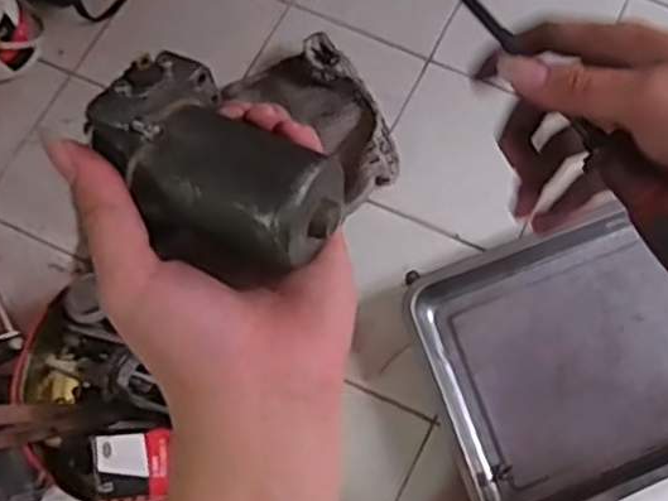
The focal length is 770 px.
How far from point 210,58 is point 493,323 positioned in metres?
0.487

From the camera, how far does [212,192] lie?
312 millimetres

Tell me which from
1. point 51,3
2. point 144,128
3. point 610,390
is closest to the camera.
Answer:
point 144,128

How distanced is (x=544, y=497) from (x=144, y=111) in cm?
61.2

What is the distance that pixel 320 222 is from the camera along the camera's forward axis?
12.52 inches

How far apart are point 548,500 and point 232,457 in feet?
1.828

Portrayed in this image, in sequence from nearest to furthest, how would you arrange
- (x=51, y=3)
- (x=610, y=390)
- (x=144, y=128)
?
1. (x=144, y=128)
2. (x=610, y=390)
3. (x=51, y=3)

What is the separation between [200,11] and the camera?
1.037 m

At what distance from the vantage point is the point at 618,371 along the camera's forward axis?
803 millimetres

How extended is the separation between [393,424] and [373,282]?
0.546ft

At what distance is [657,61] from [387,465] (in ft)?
2.015

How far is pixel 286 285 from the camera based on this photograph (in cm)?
33.2

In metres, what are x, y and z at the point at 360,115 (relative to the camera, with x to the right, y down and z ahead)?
(0.036, -0.162, 0.934)

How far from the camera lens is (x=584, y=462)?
77.6 cm

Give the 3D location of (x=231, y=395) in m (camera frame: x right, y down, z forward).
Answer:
(-0.035, 0.054, 0.303)

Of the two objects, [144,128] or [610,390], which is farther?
[610,390]

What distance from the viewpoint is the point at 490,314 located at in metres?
0.847

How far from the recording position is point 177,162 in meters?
0.318

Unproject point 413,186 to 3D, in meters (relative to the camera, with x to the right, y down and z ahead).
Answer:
(0.097, -0.076, 0.908)

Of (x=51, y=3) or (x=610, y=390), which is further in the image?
(x=51, y=3)

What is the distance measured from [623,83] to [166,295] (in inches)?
7.71

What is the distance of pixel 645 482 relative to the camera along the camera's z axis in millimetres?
744
